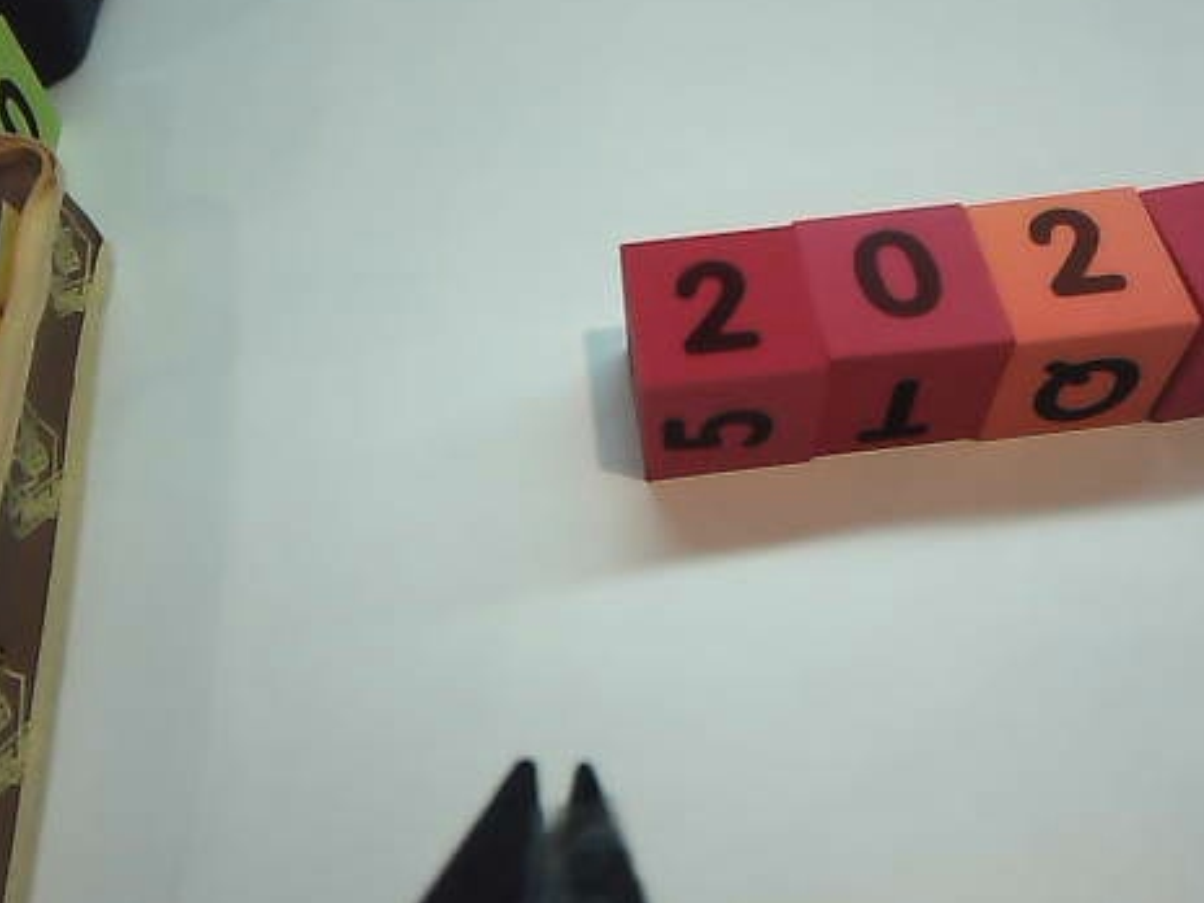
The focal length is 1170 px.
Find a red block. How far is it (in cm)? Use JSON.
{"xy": [906, 302], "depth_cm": 32.1}
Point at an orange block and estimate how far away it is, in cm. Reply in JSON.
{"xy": [1096, 302], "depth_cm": 32.0}
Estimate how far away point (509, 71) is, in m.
0.456
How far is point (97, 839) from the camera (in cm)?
29.1
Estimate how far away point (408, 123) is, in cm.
43.9
